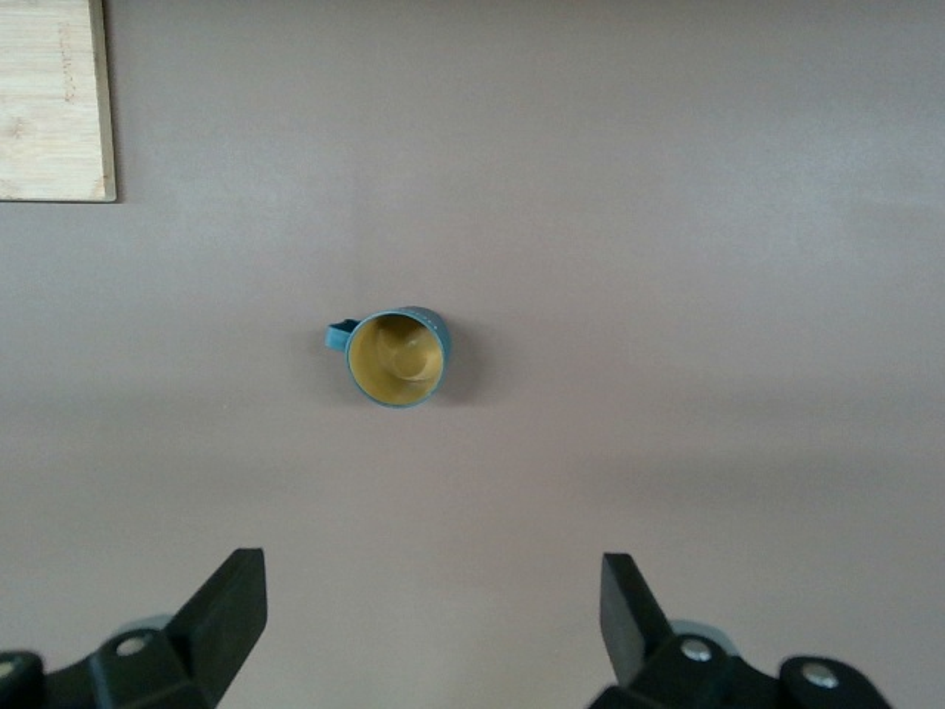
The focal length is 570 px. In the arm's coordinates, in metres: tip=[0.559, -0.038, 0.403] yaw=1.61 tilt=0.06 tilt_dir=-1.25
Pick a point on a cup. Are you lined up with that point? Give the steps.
Cup: at (396, 356)
Spot straight below the gripper: (484, 363)
Gap right in the image ≈ -0.086 m
Gap up in the image ≈ 0.007 m
Image right, in the arm's axes = (cos(yaw), sin(yaw)) = (cos(1.61), sin(1.61)) = (-0.039, 0.999)
Image up, in the arm's axes = (-sin(yaw), cos(yaw)) = (-0.999, -0.039)
Move = gap right × image right + gap up × image up = -0.086 × (-0.039, 0.999) + 0.007 × (-0.999, -0.039) = (-0.004, -0.086) m
Target = tip + move = (0.559, -0.038) + (-0.004, -0.086) = (0.555, -0.124) m
Length of the move = √((-0.004)² + (-0.086)²) = 0.086 m
Lined up (within 0.02 m)? 0.086 ≥ 0.02, so no
